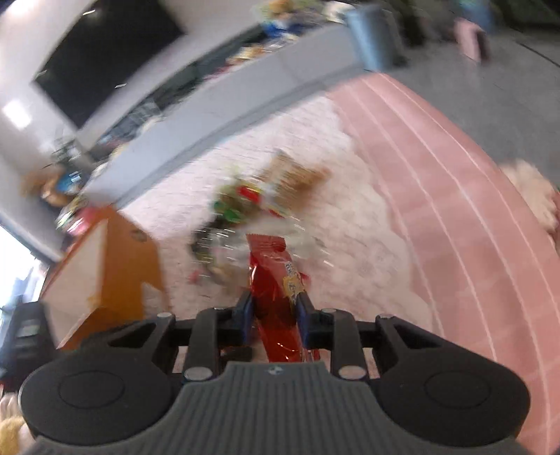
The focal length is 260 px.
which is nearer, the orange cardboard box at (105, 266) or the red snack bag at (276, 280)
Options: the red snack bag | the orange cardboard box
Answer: the red snack bag
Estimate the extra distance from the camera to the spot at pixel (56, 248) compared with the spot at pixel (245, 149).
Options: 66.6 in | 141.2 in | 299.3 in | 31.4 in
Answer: 66.6 in
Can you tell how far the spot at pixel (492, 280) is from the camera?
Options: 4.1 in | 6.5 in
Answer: 6.5 in
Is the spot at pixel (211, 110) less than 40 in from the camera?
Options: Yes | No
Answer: No
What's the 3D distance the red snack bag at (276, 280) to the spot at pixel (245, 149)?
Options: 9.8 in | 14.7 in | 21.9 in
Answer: 14.7 in
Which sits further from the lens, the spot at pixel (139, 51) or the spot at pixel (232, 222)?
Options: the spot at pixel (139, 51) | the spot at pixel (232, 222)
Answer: the spot at pixel (139, 51)
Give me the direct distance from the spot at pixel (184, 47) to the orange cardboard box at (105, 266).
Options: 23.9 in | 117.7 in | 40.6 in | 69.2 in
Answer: 69.2 in
